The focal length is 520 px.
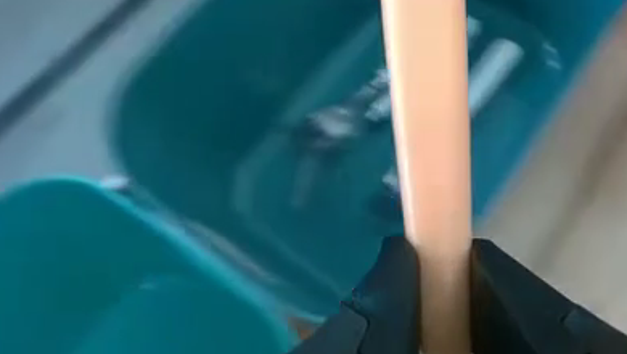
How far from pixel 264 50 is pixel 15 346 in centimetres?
22.0

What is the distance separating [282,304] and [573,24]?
0.267m

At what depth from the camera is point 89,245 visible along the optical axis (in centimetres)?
30.6

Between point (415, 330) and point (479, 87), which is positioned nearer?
point (415, 330)

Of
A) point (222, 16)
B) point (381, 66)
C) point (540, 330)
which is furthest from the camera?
point (381, 66)

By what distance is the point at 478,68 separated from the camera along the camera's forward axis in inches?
14.27

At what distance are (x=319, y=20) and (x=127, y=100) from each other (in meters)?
0.146

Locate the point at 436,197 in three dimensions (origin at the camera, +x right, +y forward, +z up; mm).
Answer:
(24, 99, -4)

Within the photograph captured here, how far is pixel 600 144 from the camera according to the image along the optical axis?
327mm

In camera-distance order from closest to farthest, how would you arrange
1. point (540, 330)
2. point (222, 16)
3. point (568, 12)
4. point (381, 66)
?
point (540, 330) → point (222, 16) → point (568, 12) → point (381, 66)

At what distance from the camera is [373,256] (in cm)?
33.0

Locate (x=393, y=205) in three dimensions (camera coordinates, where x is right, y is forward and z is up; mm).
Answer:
(52, 333, -18)

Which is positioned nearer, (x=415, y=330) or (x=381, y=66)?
(x=415, y=330)

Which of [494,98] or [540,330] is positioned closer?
[540,330]

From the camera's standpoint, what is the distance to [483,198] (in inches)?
12.81

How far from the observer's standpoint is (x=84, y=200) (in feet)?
0.893

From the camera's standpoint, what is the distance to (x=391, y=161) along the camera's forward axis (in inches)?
13.82

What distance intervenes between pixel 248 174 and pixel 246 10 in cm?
11.0

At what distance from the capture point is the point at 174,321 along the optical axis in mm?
346

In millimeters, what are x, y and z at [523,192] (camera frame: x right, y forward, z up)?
(138, 327, -10)

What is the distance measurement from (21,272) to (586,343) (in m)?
0.297

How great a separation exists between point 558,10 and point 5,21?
153.1cm

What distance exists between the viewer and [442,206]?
99 mm
